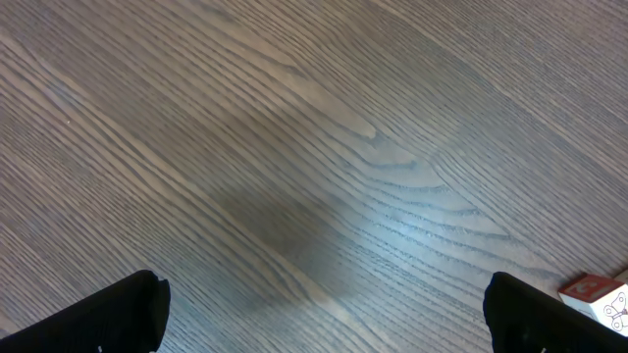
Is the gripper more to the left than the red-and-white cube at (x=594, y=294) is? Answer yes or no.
yes
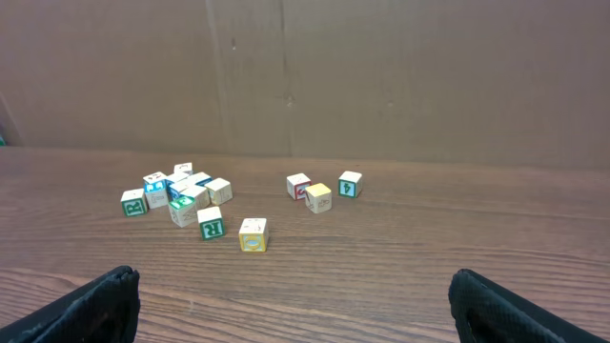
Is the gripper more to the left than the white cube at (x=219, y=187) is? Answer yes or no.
no
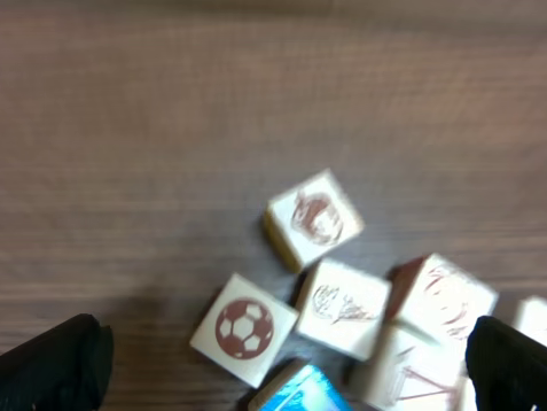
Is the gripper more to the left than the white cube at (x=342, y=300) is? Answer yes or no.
yes
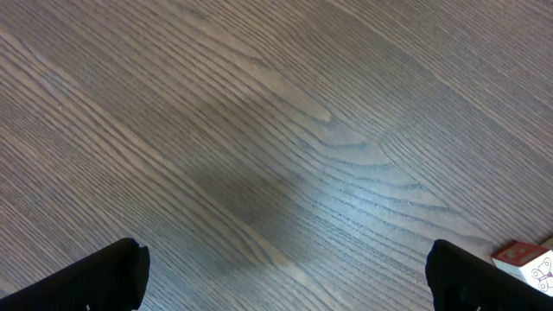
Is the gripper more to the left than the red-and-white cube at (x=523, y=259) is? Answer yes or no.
yes
